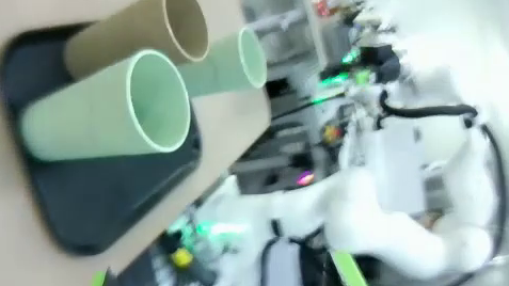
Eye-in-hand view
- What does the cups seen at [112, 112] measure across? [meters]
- About 0.073 meters across.
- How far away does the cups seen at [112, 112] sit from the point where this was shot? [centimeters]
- Its depth is about 29.3 centimeters.
